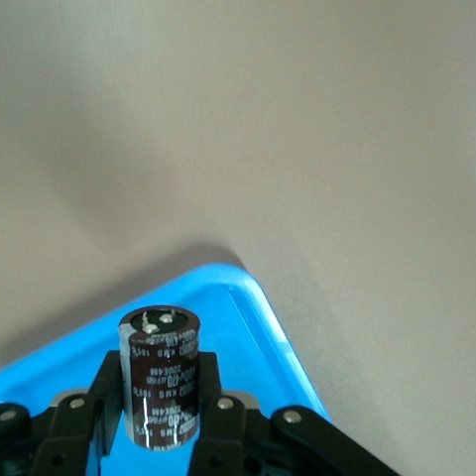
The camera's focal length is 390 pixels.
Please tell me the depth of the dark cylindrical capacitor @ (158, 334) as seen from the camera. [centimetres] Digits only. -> 13.2
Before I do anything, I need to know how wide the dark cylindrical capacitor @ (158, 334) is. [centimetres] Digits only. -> 2.7
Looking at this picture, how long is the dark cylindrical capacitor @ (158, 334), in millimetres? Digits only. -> 52
